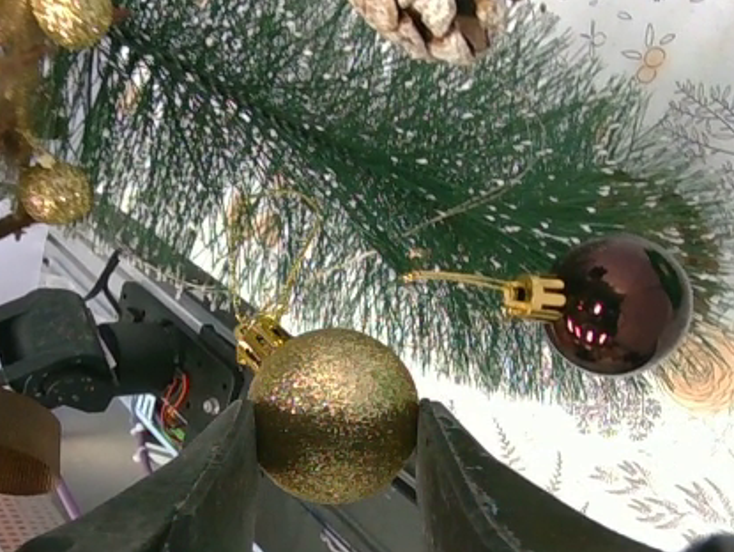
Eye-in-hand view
camera to the gold glitter ball located at (335,414) distance pls
(Unit: meters) Answer in JSON.
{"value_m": 0.14}
Compared with the dark red bauble located at (618,305), is the point at (151,411) farther from the camera? Answer in JSON.
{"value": true}
the depth at the point at (667,179), in meters? Answer in JSON.
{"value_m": 0.33}
the depth at the point at (278,409), in meters? Answer in JSON.
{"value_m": 0.14}
Measure the straight-line distance from the point at (600,202) to the point at (333,329). (Unit: meters) Answer in JSON.
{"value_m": 0.09}
Is the point at (678,23) further back in the scene than the point at (333,329)? Answer in JSON.
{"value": true}
